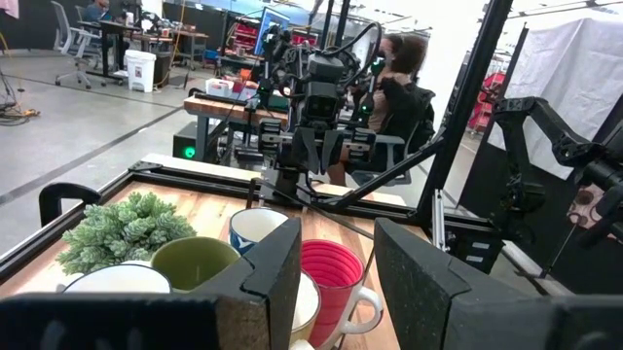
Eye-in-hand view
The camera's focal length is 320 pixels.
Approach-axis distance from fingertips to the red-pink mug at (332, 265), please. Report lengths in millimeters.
about 229 mm
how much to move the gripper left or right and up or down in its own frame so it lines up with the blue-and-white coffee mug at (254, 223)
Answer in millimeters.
left 87 mm; down 138 mm
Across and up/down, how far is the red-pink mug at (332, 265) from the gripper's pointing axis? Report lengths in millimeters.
right 12 mm; down 178 mm
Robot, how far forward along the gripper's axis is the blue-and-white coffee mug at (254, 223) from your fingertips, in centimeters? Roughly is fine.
about 26 cm
